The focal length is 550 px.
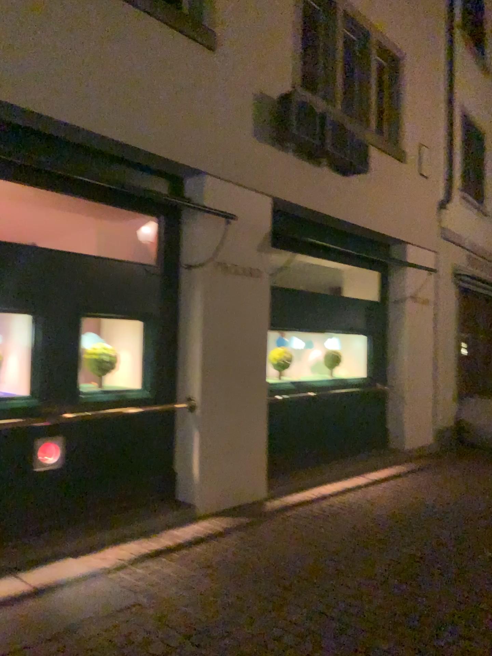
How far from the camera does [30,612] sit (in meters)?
3.06

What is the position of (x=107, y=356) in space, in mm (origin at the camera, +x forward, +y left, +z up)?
(4715, 1183, -304)

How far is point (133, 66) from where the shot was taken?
440 centimetres

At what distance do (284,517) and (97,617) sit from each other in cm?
225

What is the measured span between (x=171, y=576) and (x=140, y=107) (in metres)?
3.54

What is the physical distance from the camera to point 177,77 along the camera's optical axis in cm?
476

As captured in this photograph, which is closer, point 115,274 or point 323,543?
point 323,543

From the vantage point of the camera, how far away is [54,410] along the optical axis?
13.9 ft

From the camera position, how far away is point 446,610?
11.2ft

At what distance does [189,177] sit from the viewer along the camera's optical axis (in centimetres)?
474

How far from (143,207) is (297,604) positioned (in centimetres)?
325

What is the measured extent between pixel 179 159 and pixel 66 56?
1.18m

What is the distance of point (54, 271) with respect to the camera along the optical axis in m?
4.22

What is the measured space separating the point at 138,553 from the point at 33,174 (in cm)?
288

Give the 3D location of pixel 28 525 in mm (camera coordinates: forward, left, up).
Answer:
(3996, 1582, -1492)

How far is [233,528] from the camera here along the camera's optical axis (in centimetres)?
464

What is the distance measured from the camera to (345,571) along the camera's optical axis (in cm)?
390

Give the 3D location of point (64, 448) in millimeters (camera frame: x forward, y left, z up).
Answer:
(4301, 1421, -1002)

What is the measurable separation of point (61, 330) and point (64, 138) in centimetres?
144
